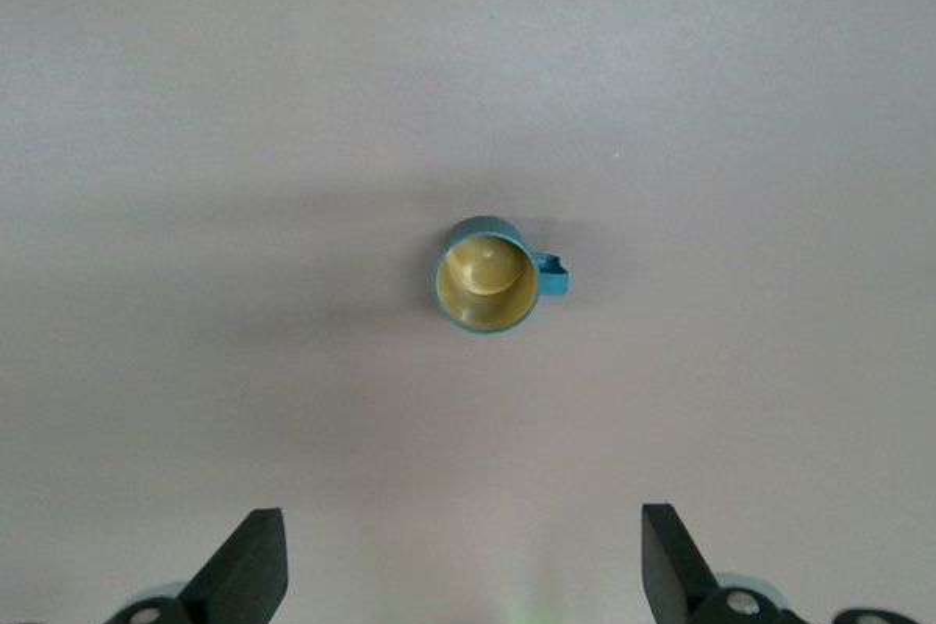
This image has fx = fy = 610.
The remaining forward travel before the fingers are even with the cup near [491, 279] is 39.7 cm.
